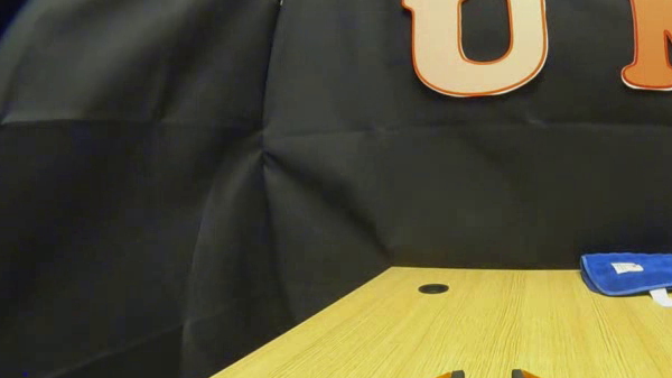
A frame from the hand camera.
Between the point at [580, 313] and the point at [562, 88], the one closer to the camera is the point at [580, 313].
The point at [481, 19] and the point at [562, 88] are 23.9 centimeters apart.
From the viewpoint of this photo, the point at [531, 194] is 61.7 centimeters away.
The distance separating the point at [459, 303] and the point at [531, 194] is roughly 28.5 centimeters.
Of the point at [481, 19] and the point at [459, 303], the one farther from the camera is the point at [481, 19].
The point at [453, 92] is more remote from the camera than the point at [373, 325] by 19.2 centimeters.
